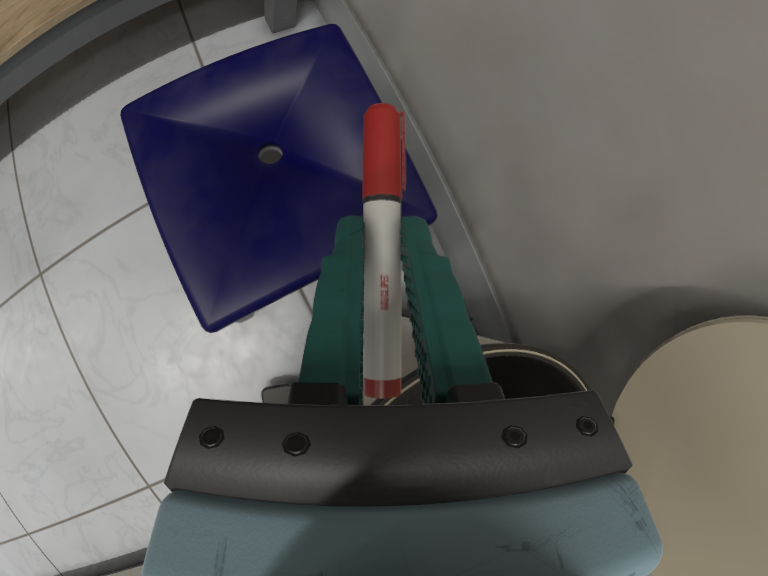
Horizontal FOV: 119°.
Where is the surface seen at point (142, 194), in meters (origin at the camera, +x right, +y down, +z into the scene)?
(-0.374, -0.145, 0.475)

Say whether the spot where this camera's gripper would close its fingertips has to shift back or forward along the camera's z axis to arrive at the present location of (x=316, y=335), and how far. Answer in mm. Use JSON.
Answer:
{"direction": "back", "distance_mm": 73}

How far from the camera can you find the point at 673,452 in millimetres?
196

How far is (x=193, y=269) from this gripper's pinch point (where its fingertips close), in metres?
0.190

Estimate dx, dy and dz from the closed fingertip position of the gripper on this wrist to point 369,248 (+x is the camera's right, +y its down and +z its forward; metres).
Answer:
(-0.005, 0.008, -0.008)

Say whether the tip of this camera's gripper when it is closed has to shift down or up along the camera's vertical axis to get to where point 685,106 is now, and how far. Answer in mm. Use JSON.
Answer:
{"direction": "up", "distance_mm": 90}

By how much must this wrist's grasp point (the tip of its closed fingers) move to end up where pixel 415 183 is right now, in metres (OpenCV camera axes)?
(0.029, -0.069, 0.157)

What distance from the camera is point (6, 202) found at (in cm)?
39.7

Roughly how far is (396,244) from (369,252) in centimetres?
1.2

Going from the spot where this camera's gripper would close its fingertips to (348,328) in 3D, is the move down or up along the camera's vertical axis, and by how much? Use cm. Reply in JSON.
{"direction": "down", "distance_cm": 3.6}

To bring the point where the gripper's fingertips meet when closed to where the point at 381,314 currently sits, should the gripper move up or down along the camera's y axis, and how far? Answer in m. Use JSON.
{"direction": "down", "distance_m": 0.036}

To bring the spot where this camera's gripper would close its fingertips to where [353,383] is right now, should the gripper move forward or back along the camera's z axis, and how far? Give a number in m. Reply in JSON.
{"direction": "back", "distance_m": 0.085}

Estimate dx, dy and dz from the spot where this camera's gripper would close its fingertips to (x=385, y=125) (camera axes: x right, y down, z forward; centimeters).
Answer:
(0.2, -4.9, -0.9)

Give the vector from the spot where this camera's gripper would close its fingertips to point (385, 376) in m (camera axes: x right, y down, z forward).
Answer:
(0.002, 0.063, -0.011)

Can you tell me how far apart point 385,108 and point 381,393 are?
0.423 ft

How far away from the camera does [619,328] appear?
1.023ft

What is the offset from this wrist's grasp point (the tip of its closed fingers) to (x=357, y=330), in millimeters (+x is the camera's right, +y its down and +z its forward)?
(-6, 36, -70)

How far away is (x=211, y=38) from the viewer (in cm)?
49.3

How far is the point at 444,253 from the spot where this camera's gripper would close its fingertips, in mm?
443
